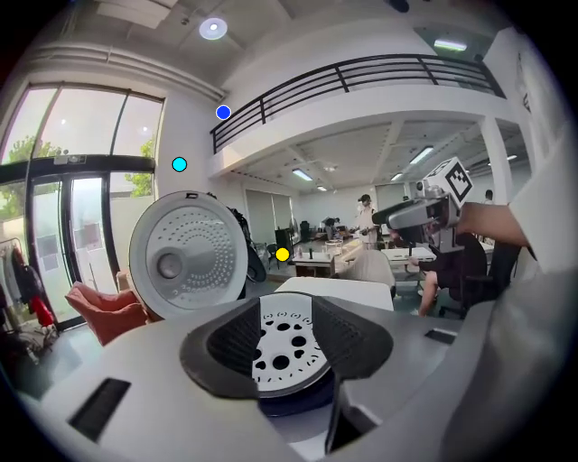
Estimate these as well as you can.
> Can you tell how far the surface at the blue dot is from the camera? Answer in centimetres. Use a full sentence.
The surface at the blue dot lies at roughly 269 centimetres from the camera.
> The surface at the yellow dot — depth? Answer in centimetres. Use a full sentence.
In camera coordinates, the surface at the yellow dot has a depth of 448 centimetres.
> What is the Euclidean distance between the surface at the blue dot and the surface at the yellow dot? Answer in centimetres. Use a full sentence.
The surface at the blue dot and the surface at the yellow dot are 453 centimetres apart.
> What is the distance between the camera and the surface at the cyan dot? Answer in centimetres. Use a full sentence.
The photo places the surface at the cyan dot at a depth of 217 centimetres.
